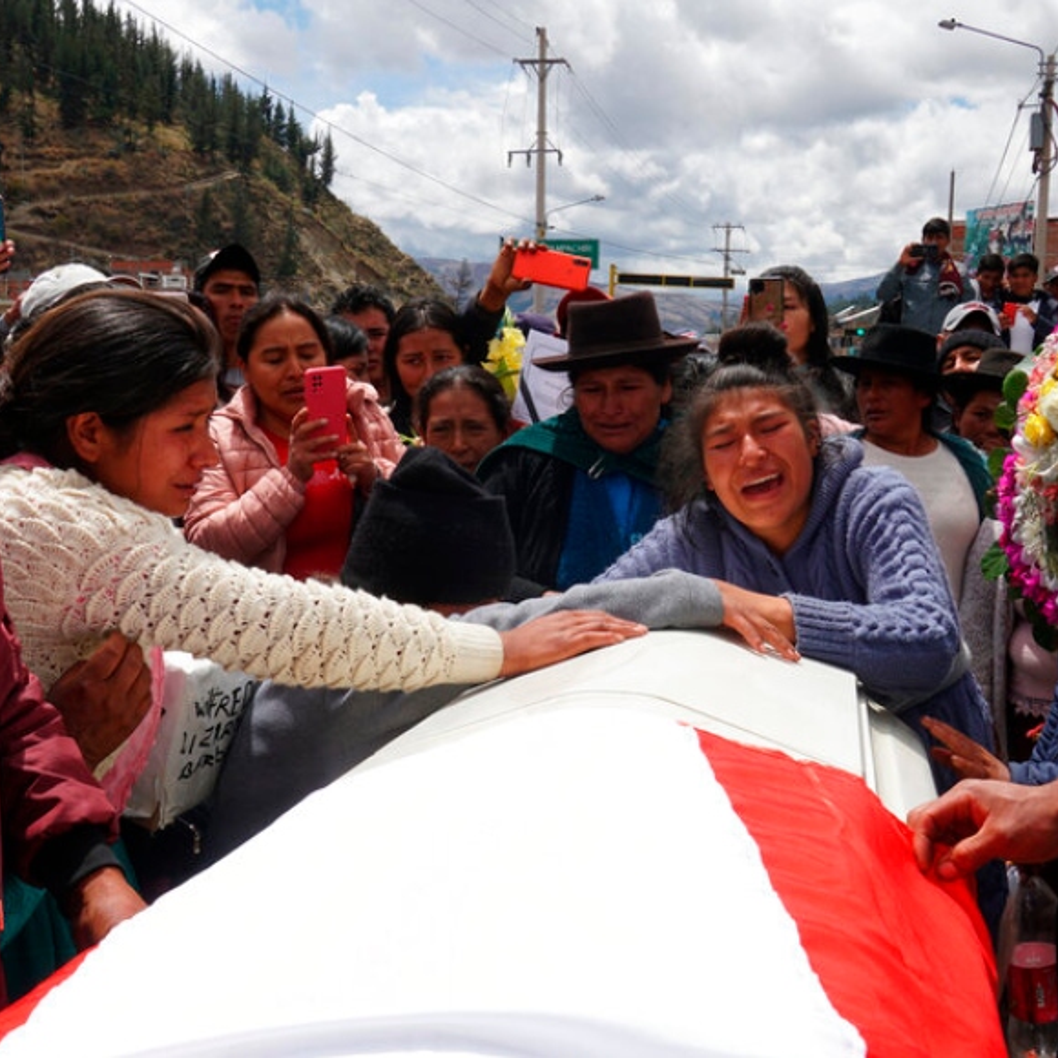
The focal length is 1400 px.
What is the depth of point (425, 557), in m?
2.069
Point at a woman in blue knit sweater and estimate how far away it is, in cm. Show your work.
Location: (814, 542)
Endpoints: (684, 414), (991, 739)
Size in pixels = √((991 - 684)² + (739 - 414)²) = 447 px
Real size ≈ 71.1 cm
Depth = focal length × real size / size in pixels = 1400 × 71.1 / 447 = 222.7 cm
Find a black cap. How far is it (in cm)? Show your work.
Location: (433, 537)
Endpoints: (356, 526), (515, 549)
Size in pixels = √((515 - 356)² + (549 - 526)²) = 161 px
Real size ≈ 23.6 cm
Depth = focal length × real size / size in pixels = 1400 × 23.6 / 161 = 205.2 cm
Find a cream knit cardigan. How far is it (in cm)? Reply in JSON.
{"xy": [199, 597], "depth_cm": 167.9}
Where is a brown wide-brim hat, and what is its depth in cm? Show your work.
Location: (615, 336)
Endpoints: (531, 362), (694, 338)
Size in pixels = √((694 - 531)² + (362 - 338)²) = 165 px
Real size ≈ 35.6 cm
Depth = focal length × real size / size in pixels = 1400 × 35.6 / 165 = 302.1 cm
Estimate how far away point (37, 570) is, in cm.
164.8
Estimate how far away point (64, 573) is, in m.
1.653
